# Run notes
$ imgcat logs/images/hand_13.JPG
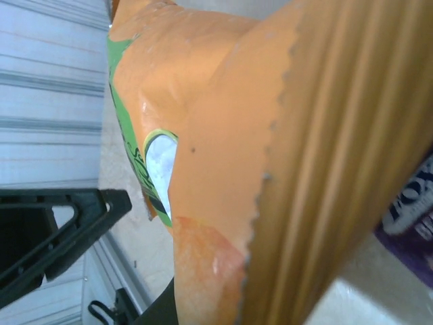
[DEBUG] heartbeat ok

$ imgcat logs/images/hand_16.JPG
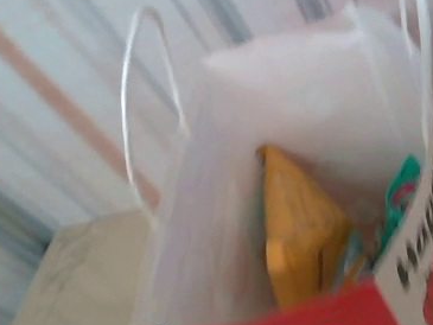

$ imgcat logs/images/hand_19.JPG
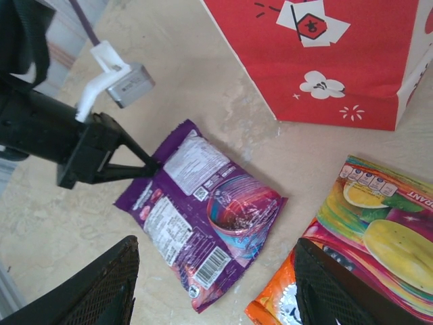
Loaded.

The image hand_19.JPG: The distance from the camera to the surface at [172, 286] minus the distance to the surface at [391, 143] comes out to 2.2 inches.
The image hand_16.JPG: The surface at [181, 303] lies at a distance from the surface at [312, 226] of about 3.6 inches.
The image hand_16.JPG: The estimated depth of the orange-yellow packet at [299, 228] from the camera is 10.7 inches.
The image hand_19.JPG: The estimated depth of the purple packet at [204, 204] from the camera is 10.1 inches.
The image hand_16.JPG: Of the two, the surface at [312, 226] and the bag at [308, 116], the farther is the bag at [308, 116].
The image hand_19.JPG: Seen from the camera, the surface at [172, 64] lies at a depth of 16.7 inches.
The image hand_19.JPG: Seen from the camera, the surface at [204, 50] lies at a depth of 15.5 inches.
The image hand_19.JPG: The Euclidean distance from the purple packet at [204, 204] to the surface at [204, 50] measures 9.8 inches.
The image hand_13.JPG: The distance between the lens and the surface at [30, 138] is 17.9 inches.
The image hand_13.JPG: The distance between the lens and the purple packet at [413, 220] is 3.7 inches.
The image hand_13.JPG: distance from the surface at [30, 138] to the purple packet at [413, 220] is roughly 21.0 inches
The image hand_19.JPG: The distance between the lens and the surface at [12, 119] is 8.1 inches.
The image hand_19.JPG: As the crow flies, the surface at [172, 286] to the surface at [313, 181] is 7.1 inches.
